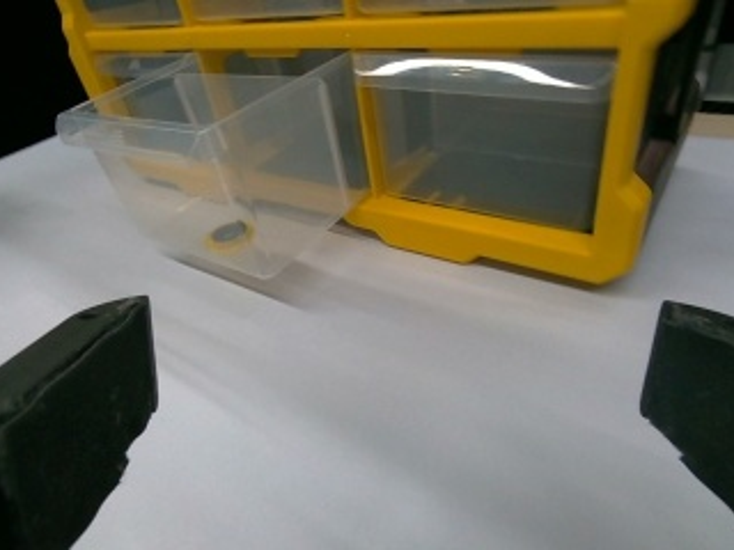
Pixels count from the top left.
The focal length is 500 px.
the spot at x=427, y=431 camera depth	188 millimeters
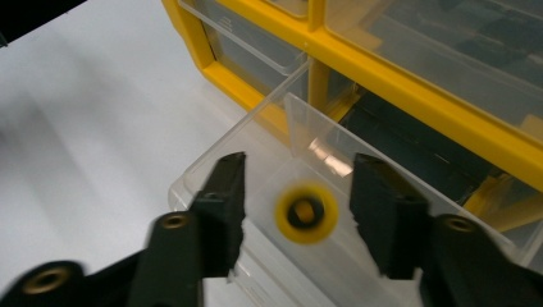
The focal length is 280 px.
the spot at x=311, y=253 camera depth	201 millimeters
